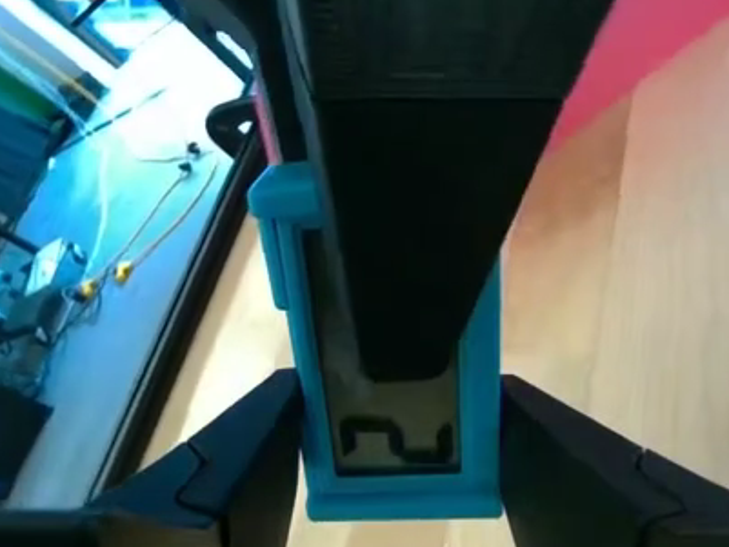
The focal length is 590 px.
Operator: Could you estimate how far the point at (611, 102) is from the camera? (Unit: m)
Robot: 0.290 metres
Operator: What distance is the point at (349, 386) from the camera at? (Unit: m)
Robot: 0.095 metres
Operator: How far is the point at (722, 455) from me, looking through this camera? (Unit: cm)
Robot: 18.7 centimetres
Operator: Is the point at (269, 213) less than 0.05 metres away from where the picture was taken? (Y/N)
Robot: N
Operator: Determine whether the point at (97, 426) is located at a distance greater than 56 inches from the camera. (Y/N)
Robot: Y
